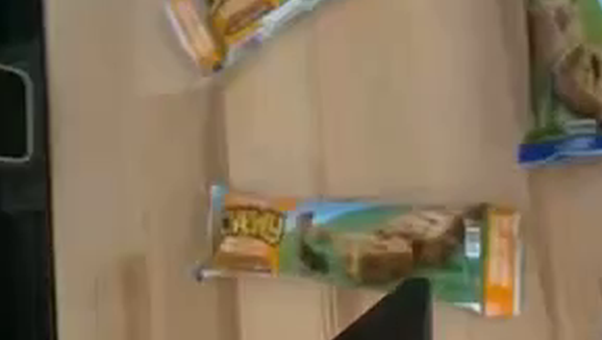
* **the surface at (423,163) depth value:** 26.0 centimeters.
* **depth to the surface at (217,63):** 30.2 centimeters.
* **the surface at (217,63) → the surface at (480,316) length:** 15.2 centimeters.
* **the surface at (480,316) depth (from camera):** 24.3 centimeters.
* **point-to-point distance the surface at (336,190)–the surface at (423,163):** 3.8 centimeters.
